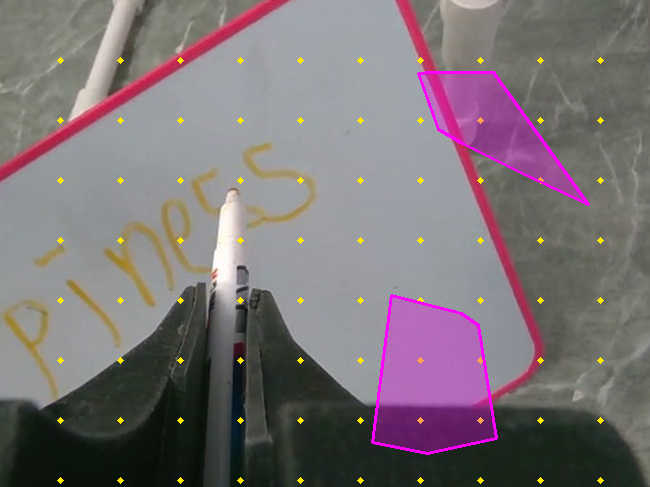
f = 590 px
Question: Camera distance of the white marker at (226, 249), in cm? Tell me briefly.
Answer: Around 15.6 cm.

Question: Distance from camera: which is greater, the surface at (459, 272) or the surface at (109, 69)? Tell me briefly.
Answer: Probably the surface at (109, 69).

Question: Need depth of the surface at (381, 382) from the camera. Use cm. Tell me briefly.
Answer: Approximately 38.3 cm.

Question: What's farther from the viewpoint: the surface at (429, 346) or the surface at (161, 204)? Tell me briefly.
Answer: Looks like the surface at (429, 346).

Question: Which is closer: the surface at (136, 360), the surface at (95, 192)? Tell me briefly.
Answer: Should be the surface at (136, 360).

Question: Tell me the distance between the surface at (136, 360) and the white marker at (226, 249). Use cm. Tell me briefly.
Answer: Somewhere around 6.6 cm.

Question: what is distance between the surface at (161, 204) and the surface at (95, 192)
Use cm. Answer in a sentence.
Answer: They're about 3.3 cm apart.

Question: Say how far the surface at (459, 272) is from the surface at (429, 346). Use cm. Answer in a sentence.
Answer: That's roughly 5.6 cm.

